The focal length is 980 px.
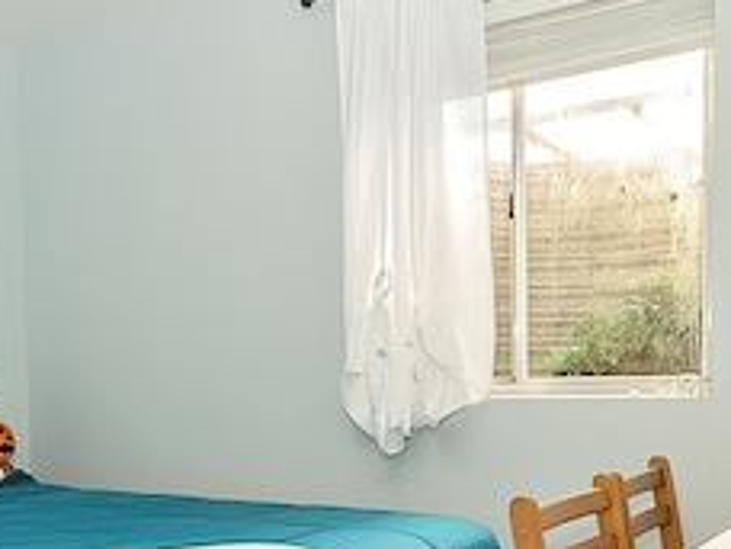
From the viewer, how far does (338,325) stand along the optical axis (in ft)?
9.82

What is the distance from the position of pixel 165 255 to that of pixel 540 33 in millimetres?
1413

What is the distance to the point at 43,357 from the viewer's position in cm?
370

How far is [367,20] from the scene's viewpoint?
9.62 ft

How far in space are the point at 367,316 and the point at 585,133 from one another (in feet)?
2.50

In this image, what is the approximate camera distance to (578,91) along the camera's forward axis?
281cm

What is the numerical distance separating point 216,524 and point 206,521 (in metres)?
0.07

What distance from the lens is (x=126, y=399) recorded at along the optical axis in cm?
346

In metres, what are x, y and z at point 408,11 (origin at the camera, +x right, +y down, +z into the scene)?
(0.11, -0.70, 2.87)

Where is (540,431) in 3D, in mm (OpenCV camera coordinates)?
(462, 432, 2650)

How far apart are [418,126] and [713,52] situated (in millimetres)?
742

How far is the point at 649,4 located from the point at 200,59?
1443 millimetres

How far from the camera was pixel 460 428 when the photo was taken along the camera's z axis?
2.77 metres

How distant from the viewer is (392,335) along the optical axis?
8.99 feet

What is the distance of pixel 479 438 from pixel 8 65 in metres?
2.36

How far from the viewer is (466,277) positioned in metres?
2.70

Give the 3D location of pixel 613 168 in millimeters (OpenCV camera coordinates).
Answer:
(648, -261, 2745)

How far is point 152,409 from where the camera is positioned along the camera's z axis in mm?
3389
